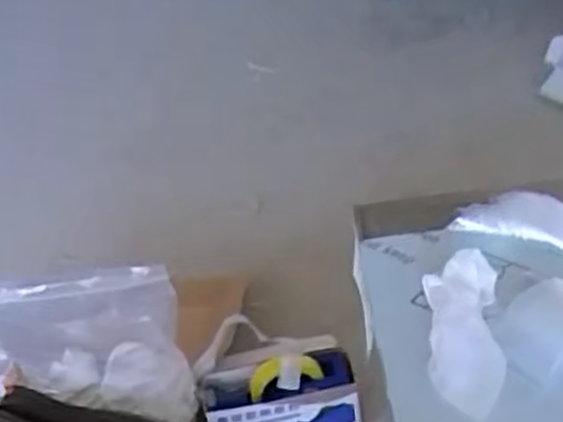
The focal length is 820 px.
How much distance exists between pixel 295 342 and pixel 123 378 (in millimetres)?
265

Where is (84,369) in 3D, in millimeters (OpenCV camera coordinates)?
(-269, 217, 1119)

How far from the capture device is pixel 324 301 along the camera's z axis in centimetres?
138.2

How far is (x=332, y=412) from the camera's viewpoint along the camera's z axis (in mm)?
1113

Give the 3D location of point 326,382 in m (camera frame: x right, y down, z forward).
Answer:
(0.060, 0.228, 1.090)

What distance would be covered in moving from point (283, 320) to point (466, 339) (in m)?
0.814

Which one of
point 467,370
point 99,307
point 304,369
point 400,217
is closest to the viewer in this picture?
point 467,370

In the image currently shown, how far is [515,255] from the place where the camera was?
0.694 metres

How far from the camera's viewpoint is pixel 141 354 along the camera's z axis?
3.623ft

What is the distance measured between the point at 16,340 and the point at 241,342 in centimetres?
34.8

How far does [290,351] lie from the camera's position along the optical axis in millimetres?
1160

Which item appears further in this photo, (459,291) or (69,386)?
(69,386)

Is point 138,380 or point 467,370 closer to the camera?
point 467,370

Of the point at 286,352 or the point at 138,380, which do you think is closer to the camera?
the point at 138,380

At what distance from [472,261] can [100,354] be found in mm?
625

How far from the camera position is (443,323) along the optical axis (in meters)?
0.606

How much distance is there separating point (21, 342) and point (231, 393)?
28.3 centimetres

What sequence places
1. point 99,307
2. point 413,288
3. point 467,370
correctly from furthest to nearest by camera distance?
point 99,307 > point 413,288 > point 467,370

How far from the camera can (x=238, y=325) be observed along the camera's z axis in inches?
48.92

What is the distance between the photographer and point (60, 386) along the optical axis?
1.100 m

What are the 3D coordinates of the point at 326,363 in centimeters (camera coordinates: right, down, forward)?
(6.2, 20.8, 111.4)

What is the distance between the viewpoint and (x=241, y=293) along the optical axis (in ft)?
4.458

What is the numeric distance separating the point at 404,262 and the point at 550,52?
4.408 feet
